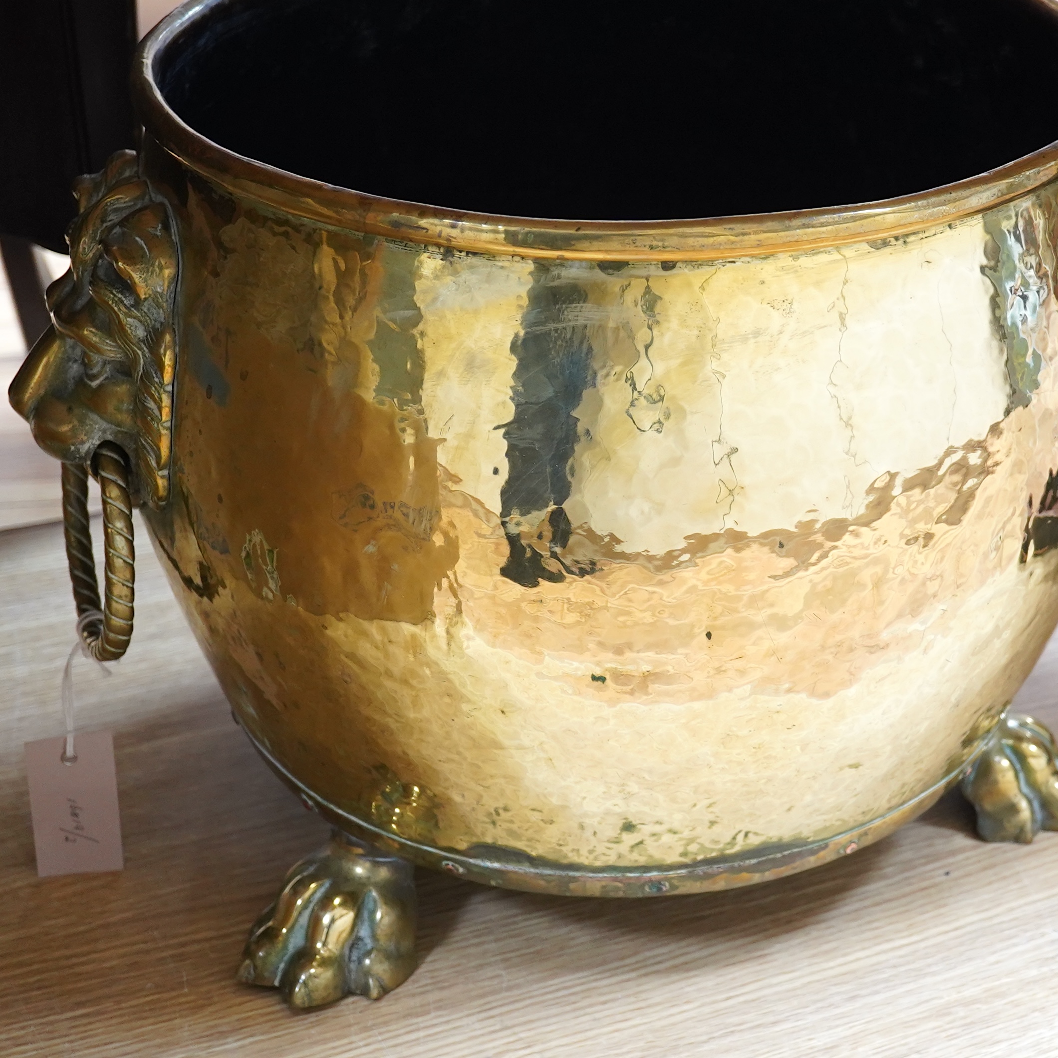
[INFO] Distance (the paper auction tag at [75, 805], the lion paw foot at [337, 928]) (centimeters): 12.8
[INFO] sensor-to-paper auction tag at [75, 805] distance (centimeters): 98.6
[INFO] the rope twist handle ring at [118, 552] major axis length (centimeters): 7.7
[INFO] true width of the lion paw foot at [337, 928] (centimeters): 7.2
[INFO] the paper auction tag at [75, 805]_width (centimeters): 3.4
[INFO] d(the brass log bucket at [610, 390], the rope twist handle ring at [118, 552]) (centimeters): 21.7
